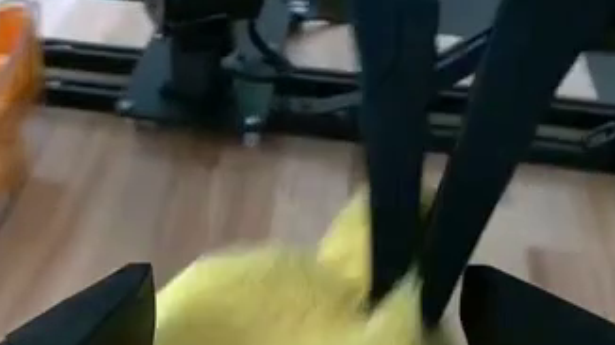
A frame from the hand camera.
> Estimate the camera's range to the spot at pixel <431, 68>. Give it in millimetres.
Maybe 101 mm.
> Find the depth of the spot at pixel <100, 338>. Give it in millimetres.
Looks like 75 mm.
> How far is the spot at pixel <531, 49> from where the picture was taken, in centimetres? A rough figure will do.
Its depth is about 10 cm.
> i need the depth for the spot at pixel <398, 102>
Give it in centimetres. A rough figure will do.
Around 10 cm.
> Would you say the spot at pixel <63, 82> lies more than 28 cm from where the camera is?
Yes
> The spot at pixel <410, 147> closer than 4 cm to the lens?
No
